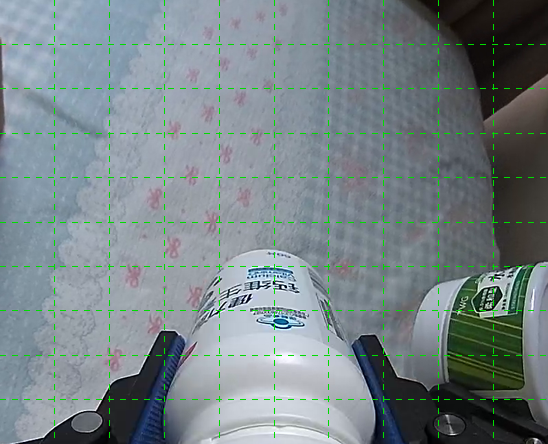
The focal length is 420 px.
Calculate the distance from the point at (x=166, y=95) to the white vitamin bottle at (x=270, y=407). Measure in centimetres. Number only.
31.0
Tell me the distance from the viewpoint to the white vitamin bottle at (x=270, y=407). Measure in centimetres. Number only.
7.6
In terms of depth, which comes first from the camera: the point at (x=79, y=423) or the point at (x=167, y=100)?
point at (x=79, y=423)
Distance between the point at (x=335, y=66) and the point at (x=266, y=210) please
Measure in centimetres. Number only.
20.5
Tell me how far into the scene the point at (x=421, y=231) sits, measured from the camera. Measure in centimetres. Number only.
43.7
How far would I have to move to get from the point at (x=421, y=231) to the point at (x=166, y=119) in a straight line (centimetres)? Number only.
28.3
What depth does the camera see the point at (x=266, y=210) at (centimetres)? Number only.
35.5
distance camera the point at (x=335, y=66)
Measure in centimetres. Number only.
45.1
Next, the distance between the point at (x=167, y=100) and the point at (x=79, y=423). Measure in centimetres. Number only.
30.3
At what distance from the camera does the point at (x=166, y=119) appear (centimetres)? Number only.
33.0
